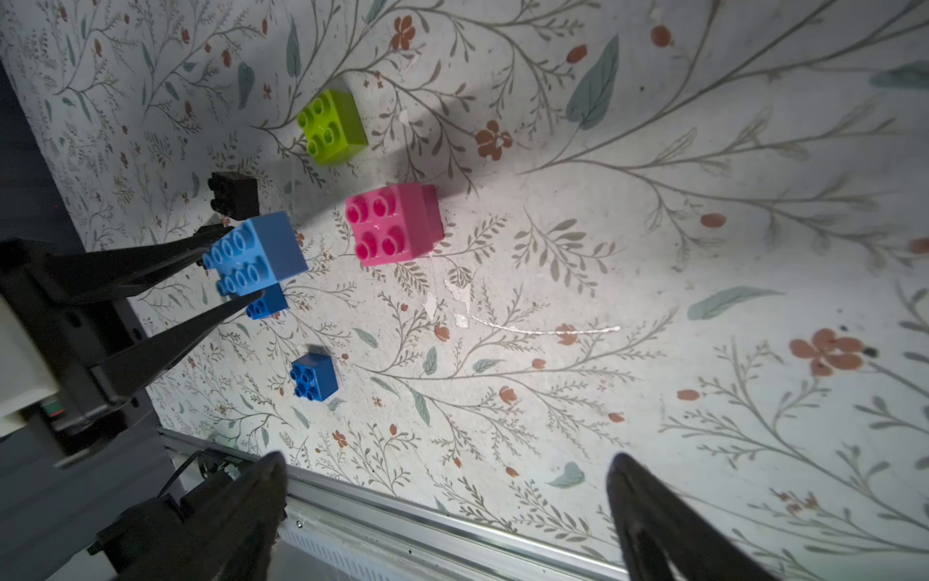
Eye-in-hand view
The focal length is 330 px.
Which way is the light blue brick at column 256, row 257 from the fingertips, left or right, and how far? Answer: 10.0 centimeters left
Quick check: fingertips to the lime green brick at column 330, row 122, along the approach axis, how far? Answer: roughly 15.2 centimeters
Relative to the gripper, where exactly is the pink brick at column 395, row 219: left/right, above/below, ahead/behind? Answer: 2.6 centimeters left, 4.8 centimeters up, 7.8 centimeters forward
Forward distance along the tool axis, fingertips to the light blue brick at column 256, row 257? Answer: roughly 8.9 centimeters
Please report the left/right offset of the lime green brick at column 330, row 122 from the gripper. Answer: 7.4 centimeters left
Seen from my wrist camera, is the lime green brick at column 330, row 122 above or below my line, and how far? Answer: 8.2 centimeters up
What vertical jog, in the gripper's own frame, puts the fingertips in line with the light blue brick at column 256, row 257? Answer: 2.6 centimeters up
